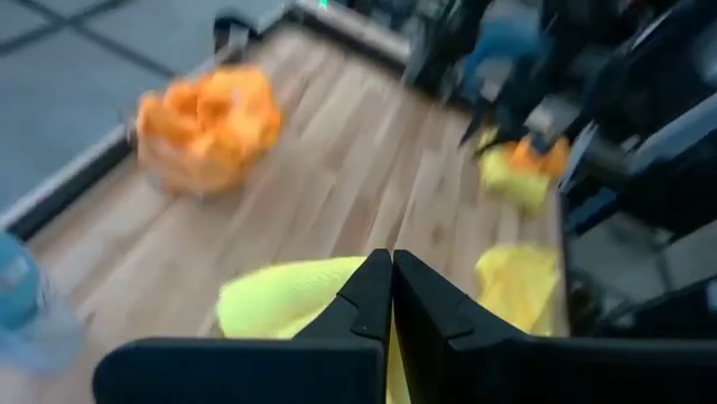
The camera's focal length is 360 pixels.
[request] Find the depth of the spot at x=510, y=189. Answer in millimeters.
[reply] 727 mm
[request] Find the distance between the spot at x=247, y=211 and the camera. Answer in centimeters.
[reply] 52.6 cm
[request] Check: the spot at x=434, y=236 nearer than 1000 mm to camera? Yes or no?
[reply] Yes
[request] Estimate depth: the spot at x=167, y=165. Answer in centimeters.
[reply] 45.8 cm
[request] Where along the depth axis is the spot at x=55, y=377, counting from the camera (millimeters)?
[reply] 348 mm
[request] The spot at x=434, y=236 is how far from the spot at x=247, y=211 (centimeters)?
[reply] 30.8 cm
